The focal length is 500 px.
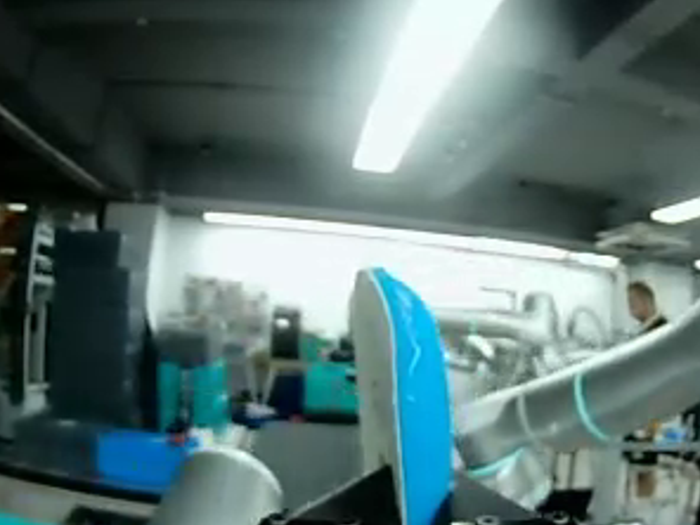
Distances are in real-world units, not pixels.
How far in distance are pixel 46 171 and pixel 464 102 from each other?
401.9 centimetres

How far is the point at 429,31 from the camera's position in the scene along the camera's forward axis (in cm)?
182.7

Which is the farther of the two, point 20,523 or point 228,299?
point 228,299

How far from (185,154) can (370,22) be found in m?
3.18

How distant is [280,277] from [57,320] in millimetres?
3588

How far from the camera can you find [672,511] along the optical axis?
1872 millimetres

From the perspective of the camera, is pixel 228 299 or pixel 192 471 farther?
pixel 228 299

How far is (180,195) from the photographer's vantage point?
5.04m

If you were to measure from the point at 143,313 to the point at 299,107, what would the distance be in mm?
2586

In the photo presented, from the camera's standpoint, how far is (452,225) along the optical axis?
5.02 meters

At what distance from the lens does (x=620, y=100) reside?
297.7 cm

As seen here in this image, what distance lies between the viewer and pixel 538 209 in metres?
5.02

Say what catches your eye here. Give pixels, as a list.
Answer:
- insole (407, 495)

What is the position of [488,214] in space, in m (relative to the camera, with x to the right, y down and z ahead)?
(1.419, -0.511, 5.022)

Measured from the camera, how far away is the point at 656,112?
297.3 centimetres

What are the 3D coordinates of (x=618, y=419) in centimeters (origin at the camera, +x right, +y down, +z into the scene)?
(26.0, 15.3, 42.2)

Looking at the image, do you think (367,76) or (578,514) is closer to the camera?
(578,514)

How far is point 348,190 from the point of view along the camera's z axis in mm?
5070
